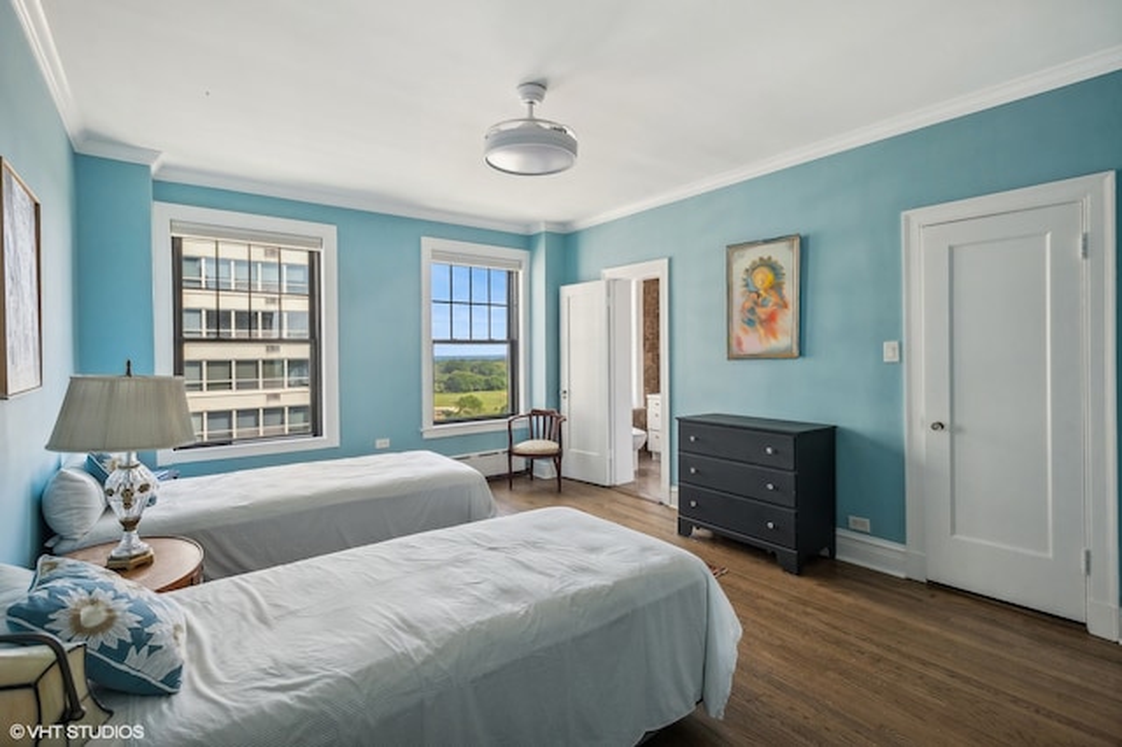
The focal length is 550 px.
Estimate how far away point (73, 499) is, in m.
2.348
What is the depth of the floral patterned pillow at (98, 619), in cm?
117.2
